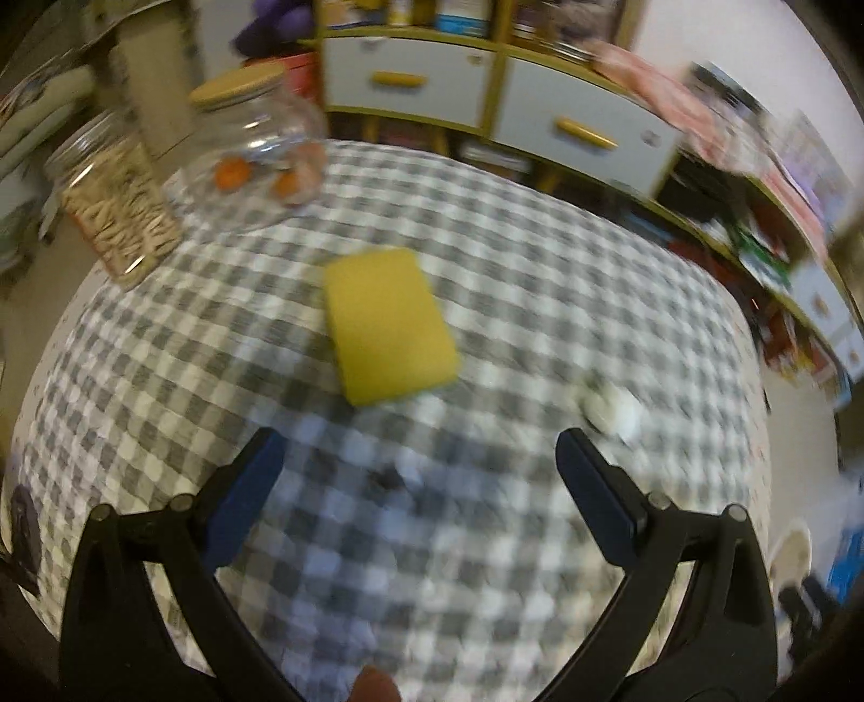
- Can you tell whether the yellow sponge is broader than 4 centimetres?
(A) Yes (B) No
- (A) Yes
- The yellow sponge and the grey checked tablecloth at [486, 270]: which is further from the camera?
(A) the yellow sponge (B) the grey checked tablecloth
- (B) the grey checked tablecloth
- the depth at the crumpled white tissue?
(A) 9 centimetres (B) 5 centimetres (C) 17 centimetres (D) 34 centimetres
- (C) 17 centimetres
